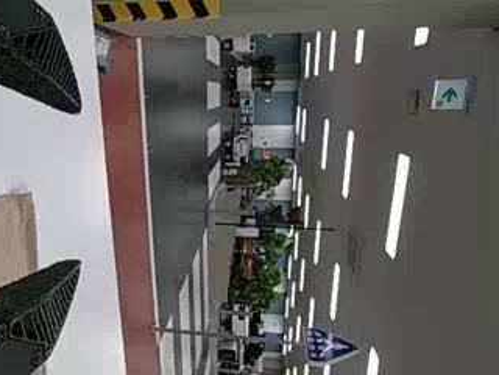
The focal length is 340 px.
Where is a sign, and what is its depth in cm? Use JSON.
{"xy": [329, 349], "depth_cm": 312.8}
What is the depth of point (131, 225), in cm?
303.8
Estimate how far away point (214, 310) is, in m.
7.76
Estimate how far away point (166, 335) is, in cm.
399.8
